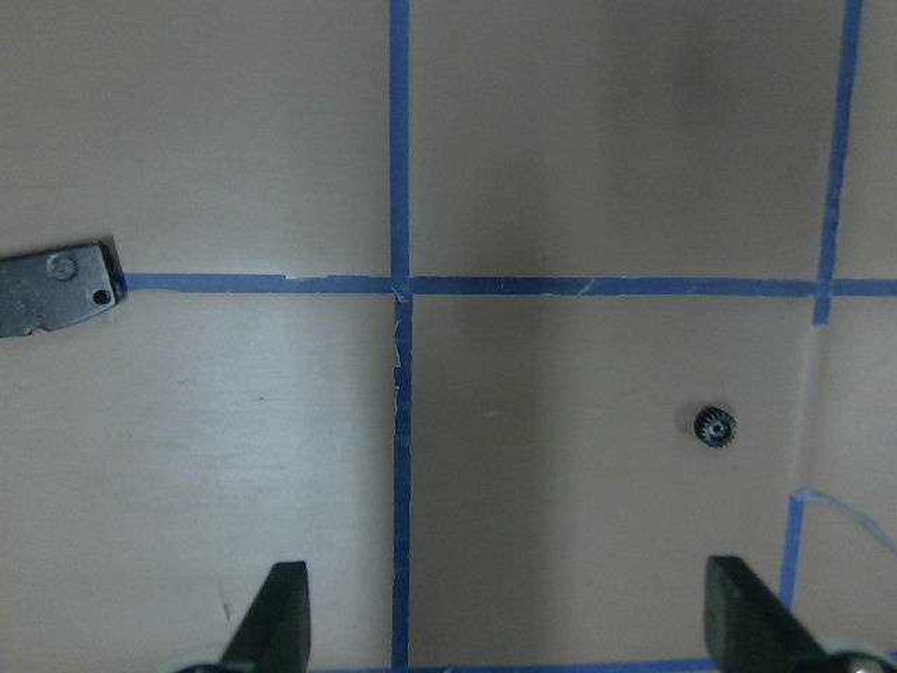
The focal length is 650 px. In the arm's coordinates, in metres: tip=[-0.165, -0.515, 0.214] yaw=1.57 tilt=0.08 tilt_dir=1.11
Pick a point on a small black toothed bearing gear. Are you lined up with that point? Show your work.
Small black toothed bearing gear: pixel (715, 424)
Where the gripper would land: (450, 385)
Offset right in the picture ≈ 0.154 m
Offset up in the picture ≈ -0.029 m
Picture right, in the arm's axes = (cos(yaw), sin(yaw)) = (cos(1.57), sin(1.57)) = (0.001, 1.000)
Picture up, in the arm's axes = (-sin(yaw), cos(yaw)) = (-1.000, 0.001)
Move = offset right × picture right + offset up × picture up = 0.154 × (0.001, 1.000) + (-0.029) × (-1.000, 0.001) = (0.029, 0.154) m
Goal = tip + move = (-0.165, -0.515) + (0.029, 0.154) = (-0.136, -0.361) m
Length of the move = √(0.029² + 0.154²) = 0.157 m
Lined up (within 0.02 m)? 0.157 ≥ 0.02, so no
